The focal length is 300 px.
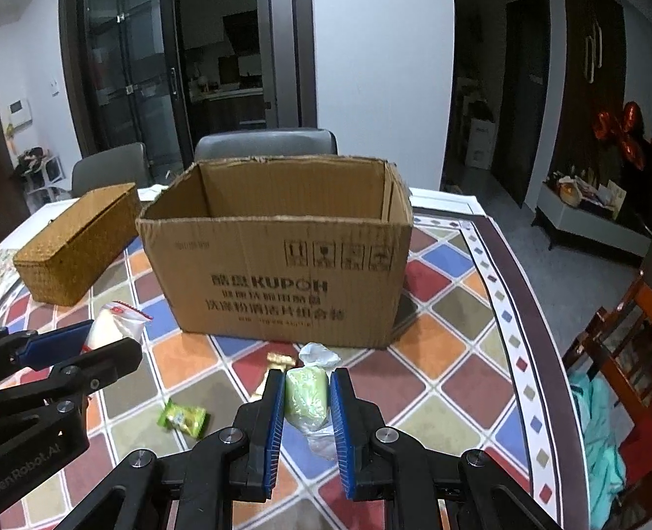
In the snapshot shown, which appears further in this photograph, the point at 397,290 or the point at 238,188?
the point at 238,188

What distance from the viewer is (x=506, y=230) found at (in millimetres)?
1993

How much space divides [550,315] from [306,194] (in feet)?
5.278

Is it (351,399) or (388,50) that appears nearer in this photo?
(351,399)

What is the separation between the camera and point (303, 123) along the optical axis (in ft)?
4.223

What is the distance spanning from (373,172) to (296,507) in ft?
1.097

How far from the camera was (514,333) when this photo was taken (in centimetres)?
31.4

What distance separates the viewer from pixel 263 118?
3.082m

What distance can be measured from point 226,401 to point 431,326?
0.772 ft

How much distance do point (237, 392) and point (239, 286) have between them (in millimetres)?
102

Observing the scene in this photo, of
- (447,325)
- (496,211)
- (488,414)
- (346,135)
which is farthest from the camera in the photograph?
(496,211)

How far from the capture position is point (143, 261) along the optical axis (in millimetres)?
435

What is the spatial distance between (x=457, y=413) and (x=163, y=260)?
306 mm

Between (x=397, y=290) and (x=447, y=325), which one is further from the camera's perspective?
(x=447, y=325)

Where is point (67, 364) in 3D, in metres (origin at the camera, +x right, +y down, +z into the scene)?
(-0.105, 0.038, 0.085)

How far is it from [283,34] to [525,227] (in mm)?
2147

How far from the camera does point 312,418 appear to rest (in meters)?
0.102

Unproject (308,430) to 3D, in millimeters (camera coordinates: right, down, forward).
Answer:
(-6, 63, 103)

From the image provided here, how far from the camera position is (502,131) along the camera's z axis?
8.819 ft

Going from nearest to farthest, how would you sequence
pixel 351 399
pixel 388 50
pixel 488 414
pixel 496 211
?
1. pixel 351 399
2. pixel 488 414
3. pixel 388 50
4. pixel 496 211

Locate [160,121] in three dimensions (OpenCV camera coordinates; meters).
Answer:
(-0.933, -0.864, 1.435)

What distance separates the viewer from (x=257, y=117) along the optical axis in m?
3.084

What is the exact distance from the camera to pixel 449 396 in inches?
10.08
